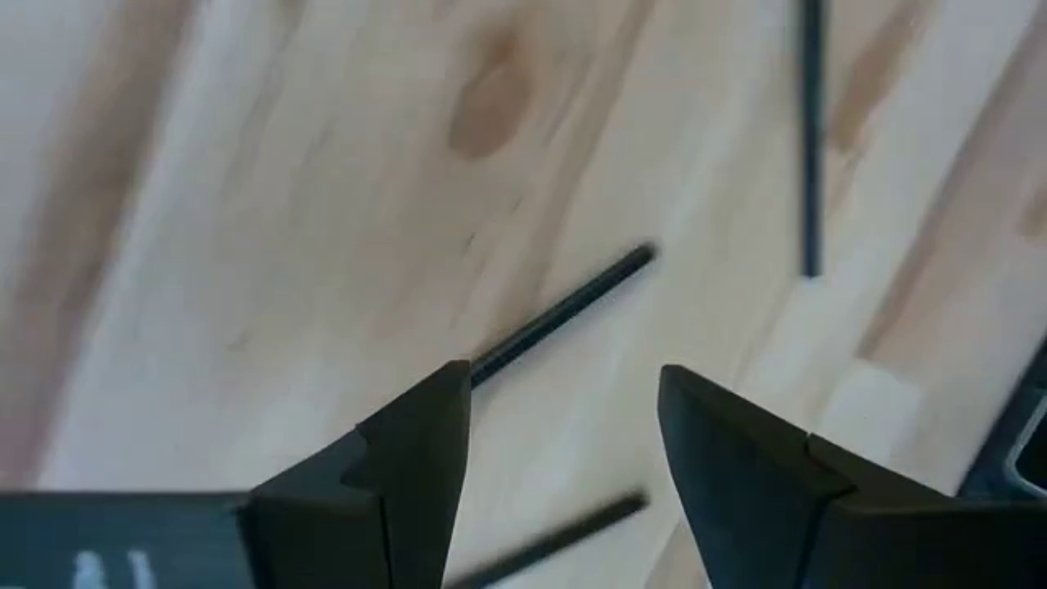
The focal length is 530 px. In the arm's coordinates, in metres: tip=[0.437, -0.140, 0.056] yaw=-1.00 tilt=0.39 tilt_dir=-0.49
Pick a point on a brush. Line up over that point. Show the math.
Brush: at (557, 319)
Where the gripper would land: (511, 343)
Error right in the image: about 0.014 m
Error up in the image: about 0.007 m
Image right, in the arm's axes = (cos(yaw), sin(yaw)) = (cos(-1.00), sin(-1.00)) = (0.540, -0.841)
Image up, in the arm's axes = (-sin(yaw), cos(yaw)) = (0.841, 0.540)
Move = error right * image right + error up * image up = 0.014 * (0.540, -0.841) + 0.007 * (0.841, 0.540) = (0.013, -0.008) m
Target = tip + move = (0.437, -0.140) + (0.013, -0.008) = (0.450, -0.148) m
Distance to move = sqrt(0.013^2 + (-0.008)^2) = 0.015 m
Already lined up (within 0.02 m)? 0.015 < 0.02, so yes
